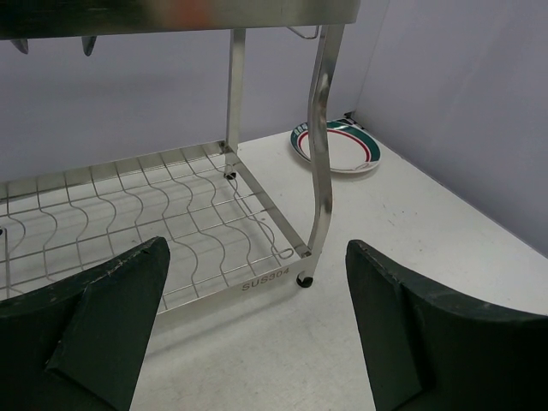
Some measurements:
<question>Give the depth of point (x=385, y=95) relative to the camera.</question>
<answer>approximately 810 mm</answer>
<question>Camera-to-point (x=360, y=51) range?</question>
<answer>approximately 779 mm</answer>
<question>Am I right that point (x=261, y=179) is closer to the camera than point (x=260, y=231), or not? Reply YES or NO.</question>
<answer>NO</answer>
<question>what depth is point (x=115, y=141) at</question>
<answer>approximately 605 mm</answer>
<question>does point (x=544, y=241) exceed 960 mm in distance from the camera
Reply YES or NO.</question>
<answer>NO</answer>
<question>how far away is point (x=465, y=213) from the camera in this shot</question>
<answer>approximately 643 mm</answer>
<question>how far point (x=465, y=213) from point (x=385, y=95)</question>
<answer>approximately 343 mm</answer>
